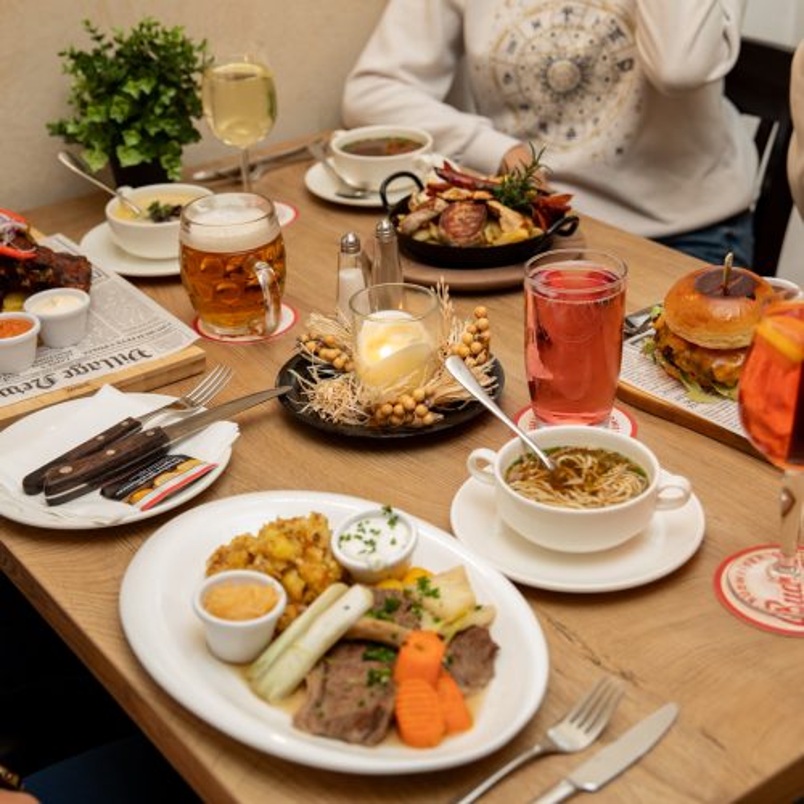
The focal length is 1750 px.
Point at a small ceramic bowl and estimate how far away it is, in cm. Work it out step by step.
Location: (579, 518)
Edge pixels: (473, 476), (687, 499)
Apparent span = √((687 − 473)² + (499 − 476)²) = 215 px
Actual span ≈ 14.4 cm
Distance from the camera = focal length × actual span ÷ apparent span = 1750 × 14.4 ÷ 215 = 117.2 cm
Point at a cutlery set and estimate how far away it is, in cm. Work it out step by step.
Location: (135, 441)
Edge pixels: (26, 492), (287, 386)
Apparent span = √((287 − 26)² + (492 − 386)²) = 282 px
Actual span ≈ 20.8 cm
Distance from the camera = focal length × actual span ÷ apparent span = 1750 × 20.8 ÷ 282 = 129.1 cm
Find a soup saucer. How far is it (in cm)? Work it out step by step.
Location: (576, 568)
Edge pixels: (454, 533), (692, 555)
Apparent span = √((692 − 454)² + (555 − 533)²) = 239 px
Actual span ≈ 16.2 cm
Distance from the camera = focal length × actual span ÷ apparent span = 1750 × 16.2 ÷ 239 = 118.6 cm
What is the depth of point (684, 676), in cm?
109.5
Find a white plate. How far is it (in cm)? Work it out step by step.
Location: (266, 722)
Edge pixels: (121, 594), (542, 693)
Apparent span = √((542 − 121)² + (693 − 594)²) = 432 px
Actual span ≈ 27.3 cm
Distance from the camera = focal length × actual span ÷ apparent span = 1750 × 27.3 ÷ 432 = 110.6 cm
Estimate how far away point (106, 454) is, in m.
1.288
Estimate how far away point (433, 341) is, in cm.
135.7
